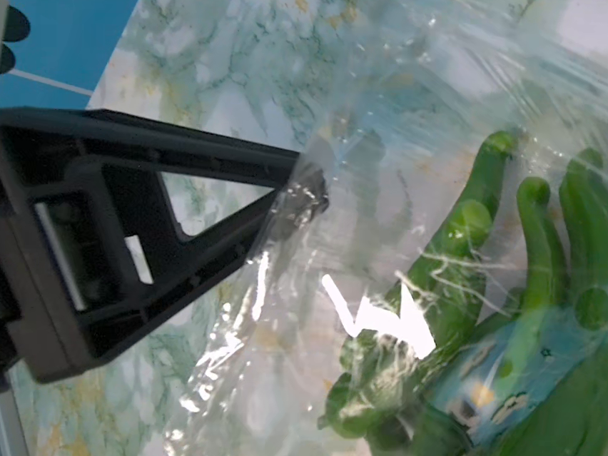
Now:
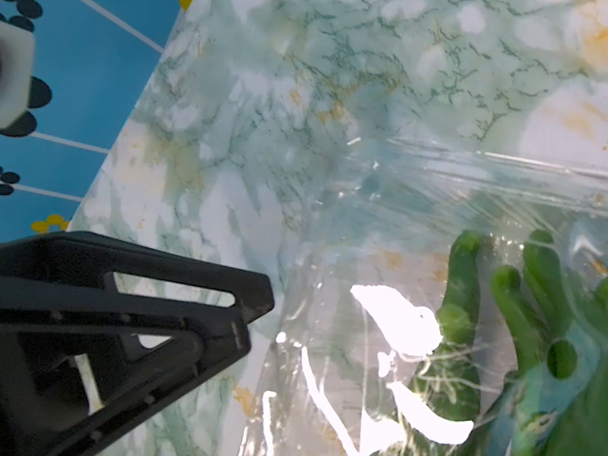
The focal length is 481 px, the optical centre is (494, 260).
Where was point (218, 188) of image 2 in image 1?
[219, 110]
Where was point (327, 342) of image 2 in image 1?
[346, 257]
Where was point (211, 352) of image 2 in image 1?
[231, 240]
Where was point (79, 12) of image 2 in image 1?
out of view
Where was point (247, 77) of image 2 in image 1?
out of view
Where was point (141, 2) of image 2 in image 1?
out of view
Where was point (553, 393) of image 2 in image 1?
moved
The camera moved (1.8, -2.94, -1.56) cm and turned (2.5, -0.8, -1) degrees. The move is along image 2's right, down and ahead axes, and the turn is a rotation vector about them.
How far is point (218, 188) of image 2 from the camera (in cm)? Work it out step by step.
In image 1: (219, 110)
Lens distortion: small, but non-square pixels can throw off triangulation
Estimated depth ≈ 29.3 cm
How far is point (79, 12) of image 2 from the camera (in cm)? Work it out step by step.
In image 1: out of view, so can't triangulate
Estimated depth ≈ 37.9 cm
